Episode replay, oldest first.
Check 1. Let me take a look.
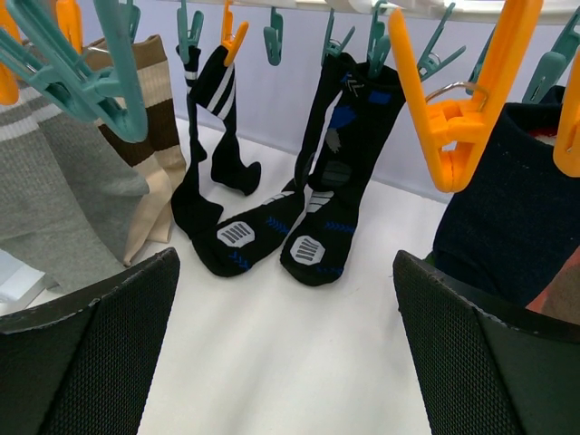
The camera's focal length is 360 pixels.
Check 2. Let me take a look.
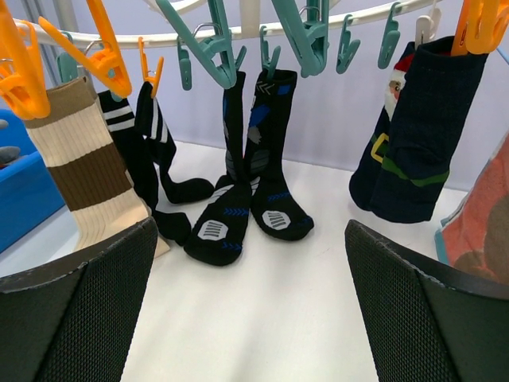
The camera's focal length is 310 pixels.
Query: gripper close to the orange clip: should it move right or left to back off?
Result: right
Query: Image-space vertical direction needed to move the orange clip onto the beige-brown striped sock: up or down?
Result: down
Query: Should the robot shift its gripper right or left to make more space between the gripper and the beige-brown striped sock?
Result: right
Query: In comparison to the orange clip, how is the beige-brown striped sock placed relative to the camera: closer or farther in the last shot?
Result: farther
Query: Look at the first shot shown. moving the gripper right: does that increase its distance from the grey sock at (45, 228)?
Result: yep
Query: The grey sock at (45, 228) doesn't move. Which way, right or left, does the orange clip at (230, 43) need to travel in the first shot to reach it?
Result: left
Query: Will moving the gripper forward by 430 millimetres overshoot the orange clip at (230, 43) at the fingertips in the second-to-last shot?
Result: yep
